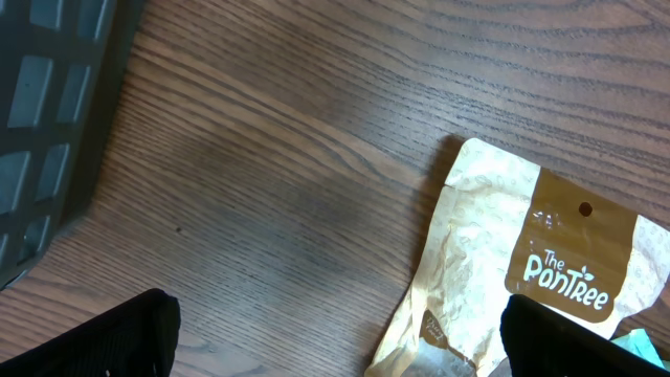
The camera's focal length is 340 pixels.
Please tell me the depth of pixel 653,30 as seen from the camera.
18.1 cm.
